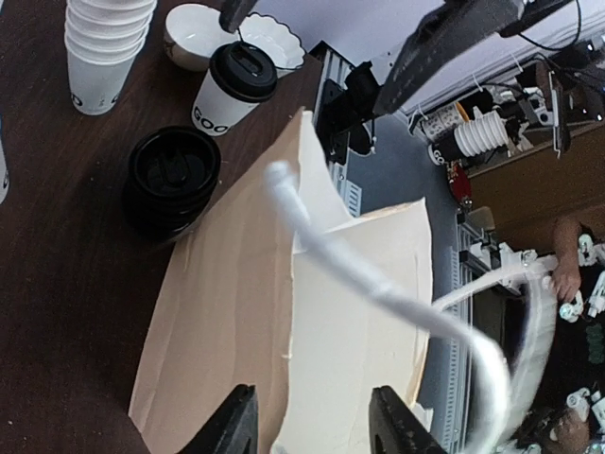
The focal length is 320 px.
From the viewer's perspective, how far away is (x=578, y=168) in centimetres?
193.7

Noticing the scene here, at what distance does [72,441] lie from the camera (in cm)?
21.5

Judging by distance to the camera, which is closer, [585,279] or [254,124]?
[254,124]

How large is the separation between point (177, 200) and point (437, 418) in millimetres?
644

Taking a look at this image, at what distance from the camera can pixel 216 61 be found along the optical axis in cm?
30.9

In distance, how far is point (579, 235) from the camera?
730 mm

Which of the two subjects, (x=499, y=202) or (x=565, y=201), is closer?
(x=565, y=201)

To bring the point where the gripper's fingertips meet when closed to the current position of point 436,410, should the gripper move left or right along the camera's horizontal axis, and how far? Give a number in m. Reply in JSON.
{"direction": "right", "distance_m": 0.264}

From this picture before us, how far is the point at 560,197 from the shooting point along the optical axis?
2.057 metres

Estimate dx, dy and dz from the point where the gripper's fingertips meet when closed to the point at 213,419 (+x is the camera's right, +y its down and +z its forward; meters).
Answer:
(-0.026, -0.006, -0.024)

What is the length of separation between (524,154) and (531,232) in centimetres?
74.7

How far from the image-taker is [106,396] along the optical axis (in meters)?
0.254

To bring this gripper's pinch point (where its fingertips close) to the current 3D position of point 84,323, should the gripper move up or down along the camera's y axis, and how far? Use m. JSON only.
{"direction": "down", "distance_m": 0.036}

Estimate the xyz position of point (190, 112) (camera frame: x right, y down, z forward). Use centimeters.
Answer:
(-16.8, -17.4, 40.1)

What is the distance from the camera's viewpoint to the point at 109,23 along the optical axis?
7.46 inches

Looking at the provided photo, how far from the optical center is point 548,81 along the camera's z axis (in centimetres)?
49.6

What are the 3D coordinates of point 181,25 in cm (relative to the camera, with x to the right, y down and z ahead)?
(-18.2, -29.6, 35.4)

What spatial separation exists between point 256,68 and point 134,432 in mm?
428

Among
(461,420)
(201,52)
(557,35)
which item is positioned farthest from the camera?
(461,420)

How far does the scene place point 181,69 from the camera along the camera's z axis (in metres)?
0.406

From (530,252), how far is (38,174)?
1.194 m

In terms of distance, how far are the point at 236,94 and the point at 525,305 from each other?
3.426ft

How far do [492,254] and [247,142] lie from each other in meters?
0.854

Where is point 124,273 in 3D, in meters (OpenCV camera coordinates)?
(-0.202, 0.040, 0.303)

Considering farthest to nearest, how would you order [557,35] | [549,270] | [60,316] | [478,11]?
[549,270] > [557,35] > [60,316] > [478,11]

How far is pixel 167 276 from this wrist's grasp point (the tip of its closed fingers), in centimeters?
28.5

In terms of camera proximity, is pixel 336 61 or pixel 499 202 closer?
pixel 336 61
